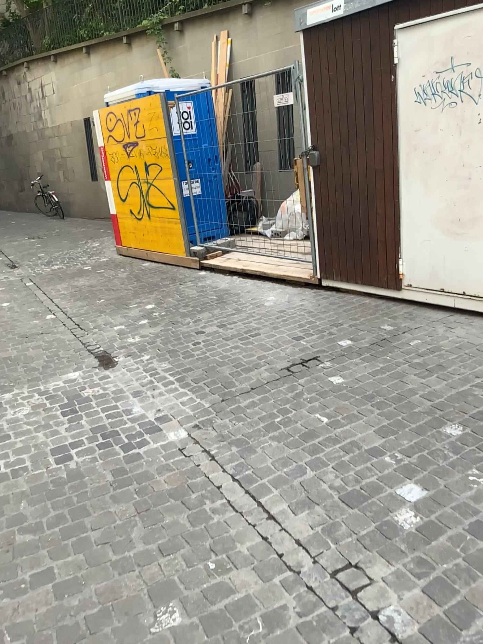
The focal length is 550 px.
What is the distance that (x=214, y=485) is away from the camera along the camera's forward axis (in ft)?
8.51

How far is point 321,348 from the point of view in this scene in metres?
4.01

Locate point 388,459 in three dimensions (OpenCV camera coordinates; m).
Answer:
(0.70, 0.66, 2.62)

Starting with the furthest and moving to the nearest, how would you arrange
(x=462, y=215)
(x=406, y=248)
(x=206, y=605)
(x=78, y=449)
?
(x=406, y=248) → (x=462, y=215) → (x=78, y=449) → (x=206, y=605)

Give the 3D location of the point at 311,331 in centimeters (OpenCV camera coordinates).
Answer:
(56, 7, 436)

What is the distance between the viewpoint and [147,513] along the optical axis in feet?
7.99

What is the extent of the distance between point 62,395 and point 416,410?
2266 millimetres

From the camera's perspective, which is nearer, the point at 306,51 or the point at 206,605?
the point at 206,605

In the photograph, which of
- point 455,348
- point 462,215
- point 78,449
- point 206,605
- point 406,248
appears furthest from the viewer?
point 406,248

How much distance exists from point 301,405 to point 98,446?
1.17 metres

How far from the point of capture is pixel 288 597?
6.34 feet

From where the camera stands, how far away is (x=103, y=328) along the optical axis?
4946 millimetres

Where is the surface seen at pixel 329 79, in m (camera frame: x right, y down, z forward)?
(0.75, -2.06, 4.62)

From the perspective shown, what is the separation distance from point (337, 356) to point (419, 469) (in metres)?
1.41

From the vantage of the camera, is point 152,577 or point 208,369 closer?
point 152,577

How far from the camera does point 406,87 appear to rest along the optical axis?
4087 millimetres

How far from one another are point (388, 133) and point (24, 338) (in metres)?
3.54

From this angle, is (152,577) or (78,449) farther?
(78,449)

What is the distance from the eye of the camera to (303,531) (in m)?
2.24

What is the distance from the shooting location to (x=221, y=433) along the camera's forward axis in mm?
3033

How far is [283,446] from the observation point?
9.33ft

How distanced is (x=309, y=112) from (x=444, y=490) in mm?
3692

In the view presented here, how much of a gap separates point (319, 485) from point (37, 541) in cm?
124
